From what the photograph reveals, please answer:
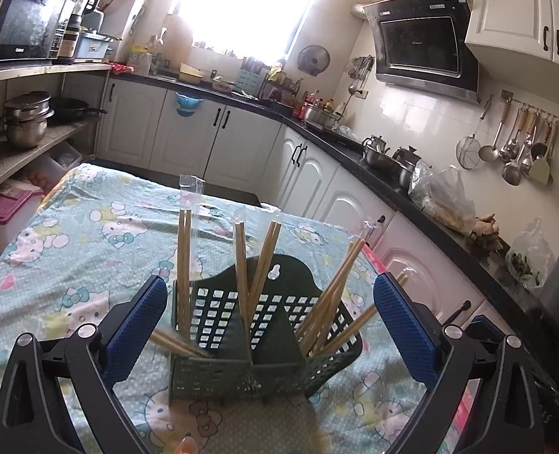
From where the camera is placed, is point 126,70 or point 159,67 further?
point 159,67

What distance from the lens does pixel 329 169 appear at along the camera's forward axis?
1.11m

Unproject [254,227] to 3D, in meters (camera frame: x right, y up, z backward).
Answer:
(-0.056, -0.002, -0.568)

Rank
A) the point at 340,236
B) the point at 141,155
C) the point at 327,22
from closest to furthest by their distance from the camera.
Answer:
the point at 340,236, the point at 141,155, the point at 327,22

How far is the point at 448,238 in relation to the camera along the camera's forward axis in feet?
1.71

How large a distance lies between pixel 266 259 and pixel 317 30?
241.1 centimetres

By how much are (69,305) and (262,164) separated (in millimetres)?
1694

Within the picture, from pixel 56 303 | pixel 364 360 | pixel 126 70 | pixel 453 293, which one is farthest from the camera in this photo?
pixel 126 70

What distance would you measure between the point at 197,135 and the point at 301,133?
708 millimetres

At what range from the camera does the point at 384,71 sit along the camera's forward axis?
1.43m

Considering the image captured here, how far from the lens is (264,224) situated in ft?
1.95

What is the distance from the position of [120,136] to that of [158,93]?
39.5cm

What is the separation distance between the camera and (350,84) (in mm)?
1897

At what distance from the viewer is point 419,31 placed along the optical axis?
37.10 inches

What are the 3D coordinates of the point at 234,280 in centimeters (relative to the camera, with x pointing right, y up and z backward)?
(-4.0, -4.9, -22.4)

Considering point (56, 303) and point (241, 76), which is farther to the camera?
point (241, 76)

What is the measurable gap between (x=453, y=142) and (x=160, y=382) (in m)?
1.44

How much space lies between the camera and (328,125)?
1.64 m

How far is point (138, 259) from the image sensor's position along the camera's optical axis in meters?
0.35

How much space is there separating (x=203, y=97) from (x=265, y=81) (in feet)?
2.42

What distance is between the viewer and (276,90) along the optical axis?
1.94 m

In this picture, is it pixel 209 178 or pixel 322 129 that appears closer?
pixel 322 129

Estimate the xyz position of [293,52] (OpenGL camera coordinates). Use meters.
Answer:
(0.139, 1.523, -1.861)
